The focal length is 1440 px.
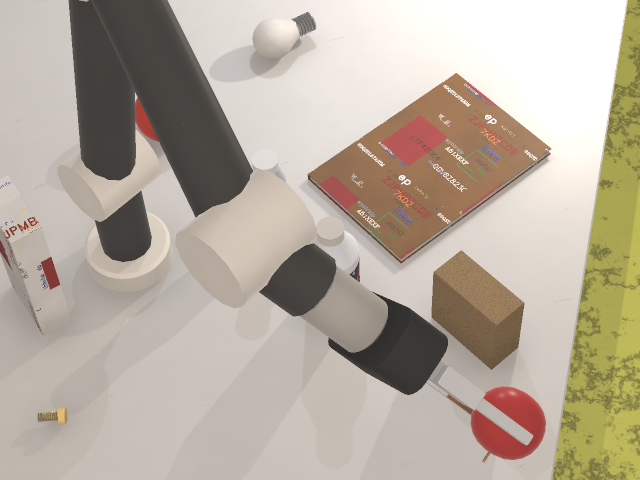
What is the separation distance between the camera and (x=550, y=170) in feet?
5.666

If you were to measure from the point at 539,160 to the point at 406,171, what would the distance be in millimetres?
162

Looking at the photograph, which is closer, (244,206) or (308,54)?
(244,206)

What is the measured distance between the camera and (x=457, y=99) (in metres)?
1.785

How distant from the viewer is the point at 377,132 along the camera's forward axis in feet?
5.769

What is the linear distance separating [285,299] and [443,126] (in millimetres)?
686

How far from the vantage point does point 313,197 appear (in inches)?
67.56

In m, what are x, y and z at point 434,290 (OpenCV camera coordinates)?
(0.124, 0.055, 1.562)

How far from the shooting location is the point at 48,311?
5.201 feet

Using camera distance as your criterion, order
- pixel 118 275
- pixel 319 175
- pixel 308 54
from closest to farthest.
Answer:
pixel 118 275, pixel 319 175, pixel 308 54

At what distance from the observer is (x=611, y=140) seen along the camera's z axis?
253.4 cm

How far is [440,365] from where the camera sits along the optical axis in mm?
1156

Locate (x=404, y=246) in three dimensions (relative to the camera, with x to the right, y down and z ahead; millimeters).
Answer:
(97, 7, 1656)

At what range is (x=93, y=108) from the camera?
1.388 metres

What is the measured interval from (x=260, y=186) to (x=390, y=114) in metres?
0.707

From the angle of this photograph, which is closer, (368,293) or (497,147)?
(368,293)

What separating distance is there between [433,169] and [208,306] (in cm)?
31.9

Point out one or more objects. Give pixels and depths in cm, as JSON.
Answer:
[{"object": "bulb", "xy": [281, 34], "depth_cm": 181.2}, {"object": "box", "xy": [30, 261], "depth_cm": 150.8}]
